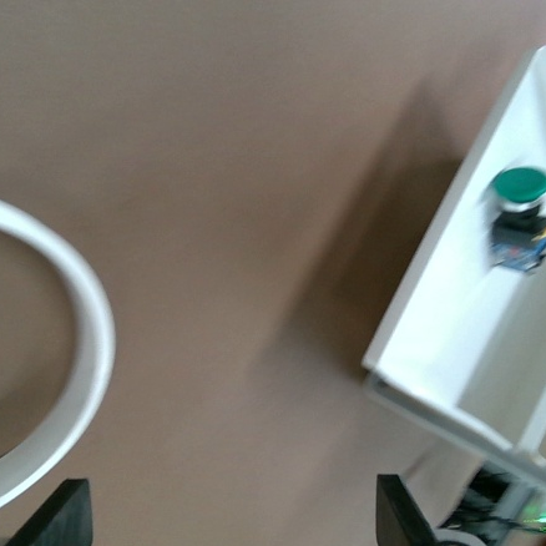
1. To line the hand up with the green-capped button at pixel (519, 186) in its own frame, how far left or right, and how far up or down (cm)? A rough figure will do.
right by 19, up by 13
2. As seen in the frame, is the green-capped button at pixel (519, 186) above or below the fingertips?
above
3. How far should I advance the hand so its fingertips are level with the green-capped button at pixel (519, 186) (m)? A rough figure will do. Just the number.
0.18
